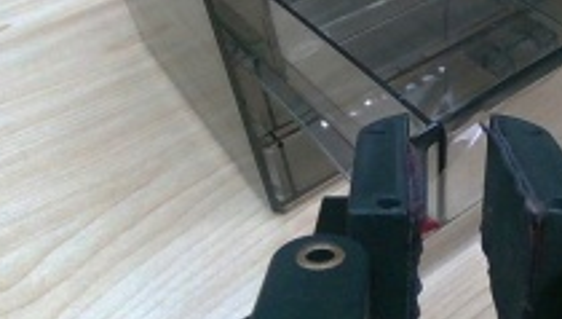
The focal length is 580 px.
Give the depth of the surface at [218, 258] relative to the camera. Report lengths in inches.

8.3 in

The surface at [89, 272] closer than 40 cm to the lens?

yes

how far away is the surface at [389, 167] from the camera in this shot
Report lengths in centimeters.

8.4 cm

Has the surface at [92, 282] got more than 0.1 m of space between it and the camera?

yes

